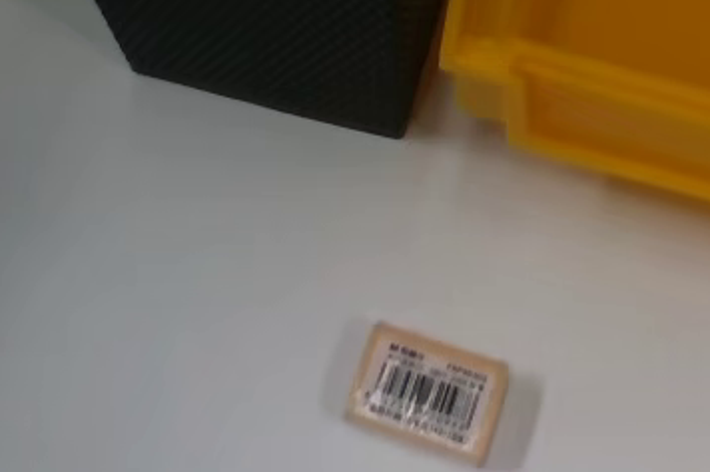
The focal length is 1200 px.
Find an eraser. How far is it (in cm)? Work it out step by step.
Pixel: (423, 391)
Endpoints: (357, 370), (497, 416)
Apparent span = sqrt((497 - 357)**2 + (416 - 370)**2) = 147 px
True span ~ 3.2 cm
Distance from the camera = focal length * true span / apparent span = 1200 * 3.2 / 147 = 26.1 cm
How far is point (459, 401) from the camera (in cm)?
26.2
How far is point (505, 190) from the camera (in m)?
0.292
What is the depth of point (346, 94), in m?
0.281
